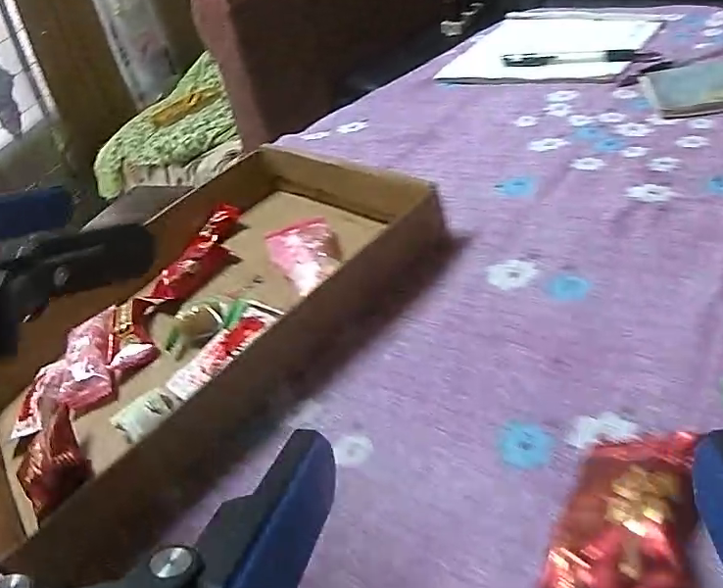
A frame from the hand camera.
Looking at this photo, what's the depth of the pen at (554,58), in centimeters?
51.9
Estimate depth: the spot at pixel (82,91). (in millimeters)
2885
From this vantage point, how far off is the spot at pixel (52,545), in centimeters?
22.7
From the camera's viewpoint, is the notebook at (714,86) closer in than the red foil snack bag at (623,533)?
no
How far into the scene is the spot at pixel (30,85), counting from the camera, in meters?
2.679
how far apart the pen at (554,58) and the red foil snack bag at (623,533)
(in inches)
18.9
